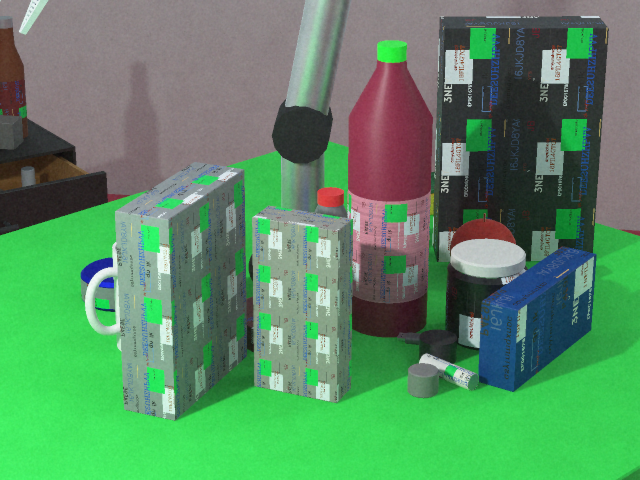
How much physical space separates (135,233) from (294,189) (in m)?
0.441

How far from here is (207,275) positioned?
153.4cm

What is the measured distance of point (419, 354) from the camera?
5.384 feet

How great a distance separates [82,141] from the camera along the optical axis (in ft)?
14.862

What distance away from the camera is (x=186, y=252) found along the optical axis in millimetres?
1485

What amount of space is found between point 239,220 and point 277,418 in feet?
0.669

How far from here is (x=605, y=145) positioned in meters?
4.245

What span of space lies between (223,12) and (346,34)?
13.52 inches

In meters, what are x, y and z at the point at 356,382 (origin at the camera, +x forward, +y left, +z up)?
(1.596, -0.037, -0.144)

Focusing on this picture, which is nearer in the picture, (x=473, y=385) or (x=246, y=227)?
(x=473, y=385)

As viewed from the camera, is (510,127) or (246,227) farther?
(246,227)

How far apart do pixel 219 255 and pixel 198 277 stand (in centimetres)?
4.5

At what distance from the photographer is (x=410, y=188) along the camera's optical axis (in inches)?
64.54

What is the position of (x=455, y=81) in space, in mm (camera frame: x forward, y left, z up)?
(1813, -155, 181)

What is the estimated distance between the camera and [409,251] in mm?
1665

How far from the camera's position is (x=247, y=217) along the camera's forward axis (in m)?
2.034

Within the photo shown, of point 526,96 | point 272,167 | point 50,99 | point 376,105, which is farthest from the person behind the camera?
point 50,99
